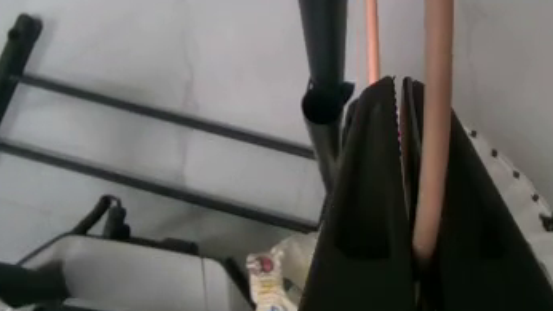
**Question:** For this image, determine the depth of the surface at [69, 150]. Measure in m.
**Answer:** 1.092 metres

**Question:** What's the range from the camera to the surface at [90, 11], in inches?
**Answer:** 44.9 inches

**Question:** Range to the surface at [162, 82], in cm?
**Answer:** 110.0 centimetres

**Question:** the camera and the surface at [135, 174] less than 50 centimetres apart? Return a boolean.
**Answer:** false

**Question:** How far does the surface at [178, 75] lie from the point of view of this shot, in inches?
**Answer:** 43.2 inches

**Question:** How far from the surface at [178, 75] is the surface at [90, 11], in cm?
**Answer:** 24.1 centimetres

